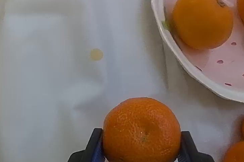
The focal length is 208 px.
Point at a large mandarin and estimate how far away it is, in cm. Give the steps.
Location: (141, 137)
Edge pixels: (102, 137), (180, 137)
Size in the image = 180 - 102 = 78 px
Physical size ~ 4.1 cm
Distance from the camera = focal length * physical size / size in the image = 208 * 4.1 / 78 = 10.9 cm
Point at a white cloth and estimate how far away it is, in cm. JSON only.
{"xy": [58, 36], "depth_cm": 17.0}
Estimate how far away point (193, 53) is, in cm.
20.7
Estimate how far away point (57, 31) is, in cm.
17.1
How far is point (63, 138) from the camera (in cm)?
15.0
